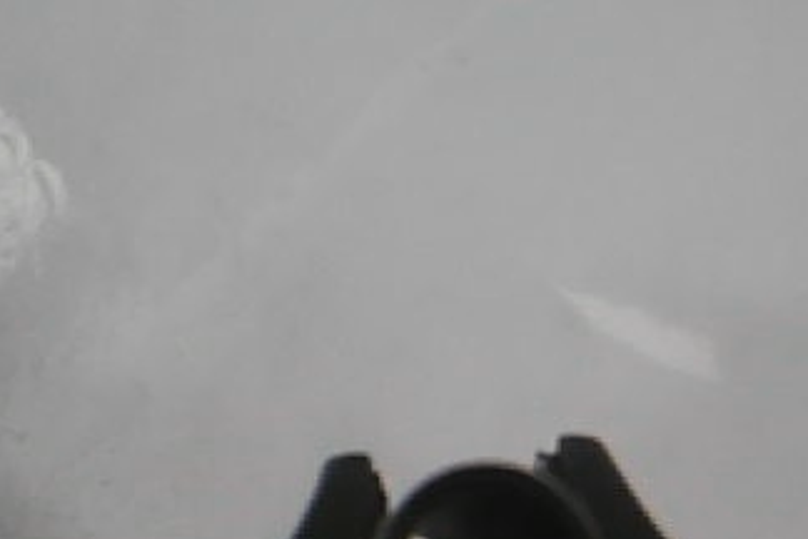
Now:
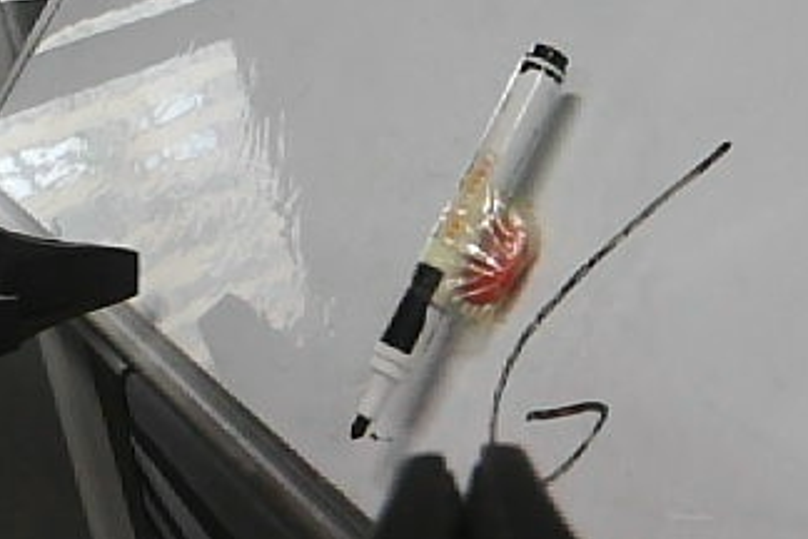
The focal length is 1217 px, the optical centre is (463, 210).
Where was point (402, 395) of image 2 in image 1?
out of view
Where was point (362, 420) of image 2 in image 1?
out of view
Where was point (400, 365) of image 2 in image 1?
out of view
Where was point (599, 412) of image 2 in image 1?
out of view
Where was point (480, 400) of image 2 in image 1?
out of view
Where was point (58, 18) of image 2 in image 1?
out of view
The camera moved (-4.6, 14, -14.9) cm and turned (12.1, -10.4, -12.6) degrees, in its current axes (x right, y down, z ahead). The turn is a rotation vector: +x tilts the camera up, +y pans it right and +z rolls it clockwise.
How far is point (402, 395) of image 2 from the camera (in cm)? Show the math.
In image 1: out of view, so can't triangulate
Depth by eye ≈ 41.4 cm
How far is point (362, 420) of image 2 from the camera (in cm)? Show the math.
In image 1: out of view, so can't triangulate
Depth by eye ≈ 39.5 cm
